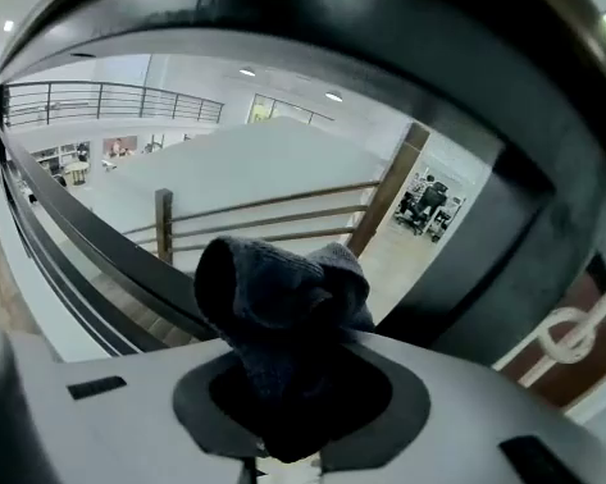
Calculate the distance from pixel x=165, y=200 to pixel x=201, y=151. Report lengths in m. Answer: 0.77 m
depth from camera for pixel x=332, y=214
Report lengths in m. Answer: 1.62 m
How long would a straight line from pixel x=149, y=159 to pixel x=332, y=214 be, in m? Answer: 2.30 m
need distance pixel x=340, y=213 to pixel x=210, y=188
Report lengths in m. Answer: 1.33 m
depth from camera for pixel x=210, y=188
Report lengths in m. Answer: 1.86 m
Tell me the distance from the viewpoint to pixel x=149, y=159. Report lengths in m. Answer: 1.92 m
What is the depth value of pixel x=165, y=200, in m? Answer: 2.00 m
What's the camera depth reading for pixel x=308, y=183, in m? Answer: 1.60 m
